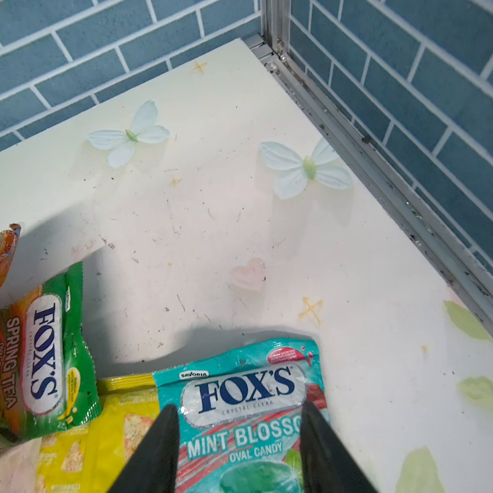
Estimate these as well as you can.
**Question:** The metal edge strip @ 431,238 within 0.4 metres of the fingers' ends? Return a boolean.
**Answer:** true

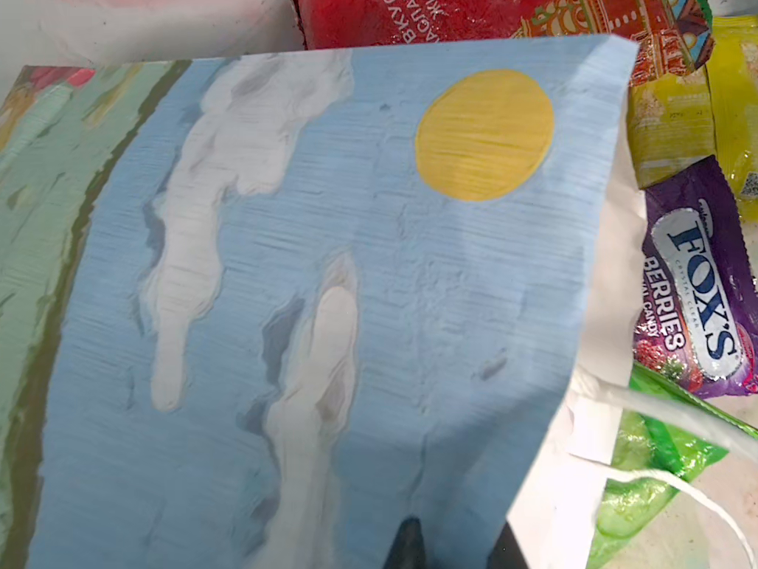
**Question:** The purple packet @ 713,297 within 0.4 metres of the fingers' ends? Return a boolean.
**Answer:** true

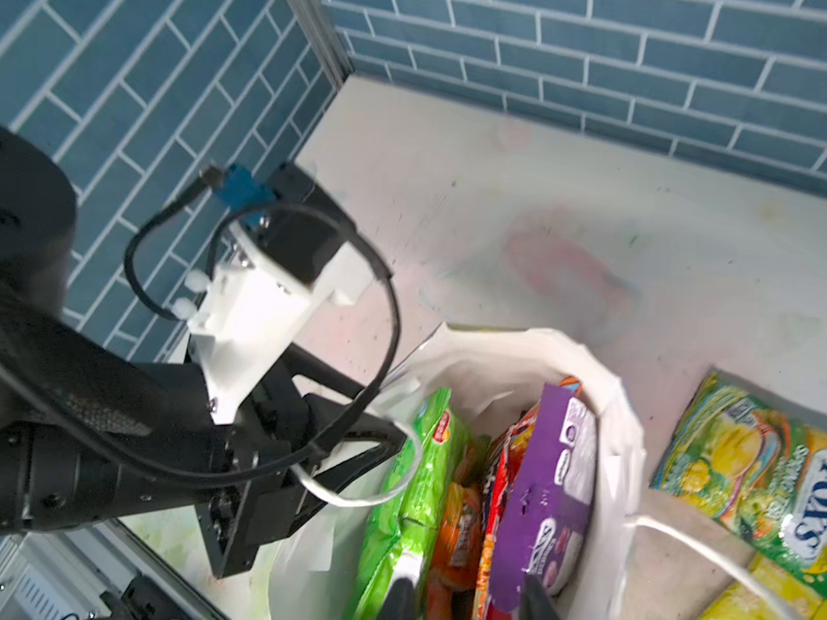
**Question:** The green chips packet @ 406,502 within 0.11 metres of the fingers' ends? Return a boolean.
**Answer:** false

